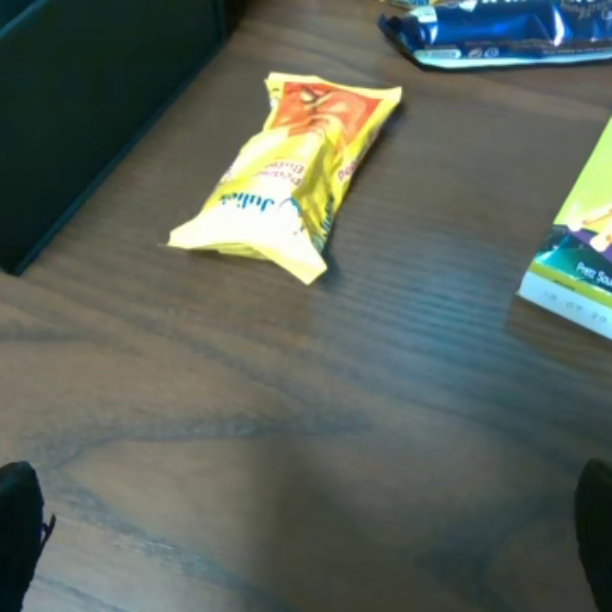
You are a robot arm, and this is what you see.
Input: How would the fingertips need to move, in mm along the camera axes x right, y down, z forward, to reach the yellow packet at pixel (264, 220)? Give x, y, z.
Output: (-13, -66, 109)
